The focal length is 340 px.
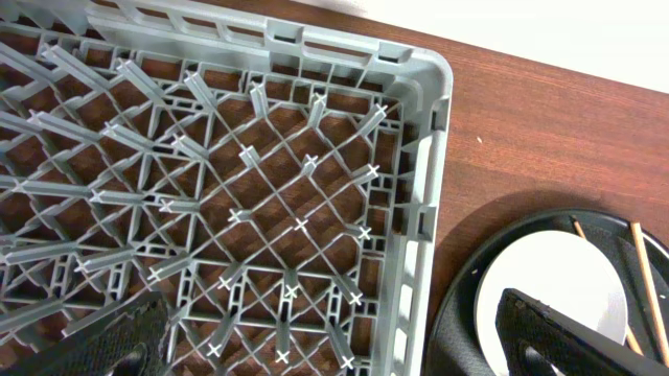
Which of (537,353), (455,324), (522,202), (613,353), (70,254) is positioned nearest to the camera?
(613,353)

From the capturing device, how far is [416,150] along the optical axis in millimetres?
331

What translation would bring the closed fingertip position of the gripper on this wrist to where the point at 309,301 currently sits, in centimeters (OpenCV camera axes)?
(-2.5, 8.1, 25.2)

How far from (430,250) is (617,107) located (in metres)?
0.362

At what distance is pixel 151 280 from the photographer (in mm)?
325

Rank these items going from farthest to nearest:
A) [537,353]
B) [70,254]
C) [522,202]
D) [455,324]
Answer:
1. [522,202]
2. [455,324]
3. [70,254]
4. [537,353]

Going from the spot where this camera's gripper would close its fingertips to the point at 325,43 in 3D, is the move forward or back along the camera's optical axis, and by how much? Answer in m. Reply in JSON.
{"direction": "forward", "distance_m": 0.195}

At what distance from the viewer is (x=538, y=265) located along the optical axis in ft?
1.284

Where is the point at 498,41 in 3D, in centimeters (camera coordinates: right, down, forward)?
(19.4, -17.6, 40.1)

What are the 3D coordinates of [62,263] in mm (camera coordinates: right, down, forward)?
(-259, 71, 319)

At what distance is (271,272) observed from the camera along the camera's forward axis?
34.6 cm

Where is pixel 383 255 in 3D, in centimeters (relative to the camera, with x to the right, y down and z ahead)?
(5.0, 7.0, 35.9)

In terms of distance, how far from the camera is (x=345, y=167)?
1.201 feet

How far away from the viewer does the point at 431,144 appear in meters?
0.295

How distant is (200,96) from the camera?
0.317m

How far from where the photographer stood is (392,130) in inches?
14.68

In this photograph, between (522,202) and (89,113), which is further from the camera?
(522,202)

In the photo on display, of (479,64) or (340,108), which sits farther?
(479,64)

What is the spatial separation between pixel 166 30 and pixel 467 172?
1.131 feet

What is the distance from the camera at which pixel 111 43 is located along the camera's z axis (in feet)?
1.107

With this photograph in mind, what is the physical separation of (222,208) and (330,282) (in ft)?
0.445

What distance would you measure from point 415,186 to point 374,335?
165 mm

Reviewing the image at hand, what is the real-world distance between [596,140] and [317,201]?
0.364m

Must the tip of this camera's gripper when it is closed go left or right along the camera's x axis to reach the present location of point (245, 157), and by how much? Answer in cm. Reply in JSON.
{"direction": "left", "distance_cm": 8.8}

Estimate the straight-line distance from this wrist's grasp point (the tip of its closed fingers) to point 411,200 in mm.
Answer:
230

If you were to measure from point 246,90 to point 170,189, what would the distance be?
0.420 feet
